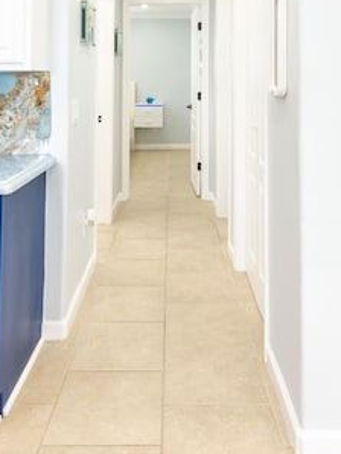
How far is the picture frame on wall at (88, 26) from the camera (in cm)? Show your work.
Endpoints: (87, 0), (87, 45)
Real size ≈ 27.0 cm
Apparent size = 45 − 0 = 45 px
Focal length ≈ 510 px
Distance = focal length × real size ÷ apparent size = 510 × 27.0 ÷ 45 = 306.0 cm
